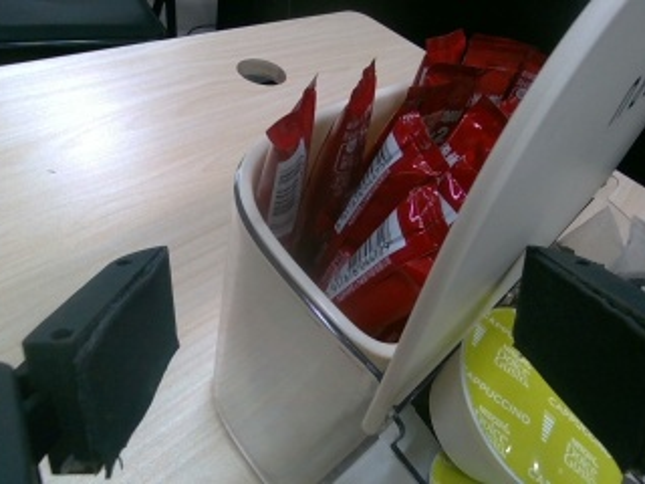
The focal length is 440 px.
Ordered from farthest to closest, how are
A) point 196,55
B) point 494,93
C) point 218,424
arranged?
point 196,55 > point 218,424 > point 494,93

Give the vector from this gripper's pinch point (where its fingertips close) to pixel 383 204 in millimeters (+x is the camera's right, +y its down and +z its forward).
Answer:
(13, -18, 12)

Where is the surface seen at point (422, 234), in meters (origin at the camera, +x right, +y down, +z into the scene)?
(0.023, -0.002, 0.104)

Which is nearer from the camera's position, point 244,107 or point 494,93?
point 494,93

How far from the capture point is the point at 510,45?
0.18 meters

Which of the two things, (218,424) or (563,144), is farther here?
(218,424)

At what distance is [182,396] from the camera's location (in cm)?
20.6

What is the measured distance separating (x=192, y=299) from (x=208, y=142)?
0.14m

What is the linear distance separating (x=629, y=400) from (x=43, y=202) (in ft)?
0.95

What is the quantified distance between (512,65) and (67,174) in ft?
0.86

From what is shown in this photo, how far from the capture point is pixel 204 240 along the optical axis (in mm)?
270

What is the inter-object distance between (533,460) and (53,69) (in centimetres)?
40.5

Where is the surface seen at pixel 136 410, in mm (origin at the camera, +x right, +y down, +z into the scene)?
(-34, 31, 77)

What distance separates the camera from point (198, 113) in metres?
0.35

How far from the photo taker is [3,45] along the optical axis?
0.74m

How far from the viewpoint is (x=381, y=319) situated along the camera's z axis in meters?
0.11

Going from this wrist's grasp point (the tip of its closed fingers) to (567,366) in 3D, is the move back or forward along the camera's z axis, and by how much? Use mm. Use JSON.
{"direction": "back", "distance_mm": 39}

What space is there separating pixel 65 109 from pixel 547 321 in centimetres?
34.7

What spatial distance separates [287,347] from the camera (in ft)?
0.39

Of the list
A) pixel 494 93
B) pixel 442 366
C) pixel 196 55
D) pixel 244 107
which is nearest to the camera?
pixel 442 366

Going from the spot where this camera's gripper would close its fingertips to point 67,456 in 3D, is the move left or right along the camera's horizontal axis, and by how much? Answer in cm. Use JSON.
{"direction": "left", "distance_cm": 4.2}

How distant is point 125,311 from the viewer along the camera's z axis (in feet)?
0.24

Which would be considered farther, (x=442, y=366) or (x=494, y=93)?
(x=494, y=93)

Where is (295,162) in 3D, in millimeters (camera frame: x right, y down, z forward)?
(-7, -19, 107)

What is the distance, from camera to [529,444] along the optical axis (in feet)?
0.37

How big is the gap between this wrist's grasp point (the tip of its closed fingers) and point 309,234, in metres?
0.04

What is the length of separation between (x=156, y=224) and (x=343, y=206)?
169mm
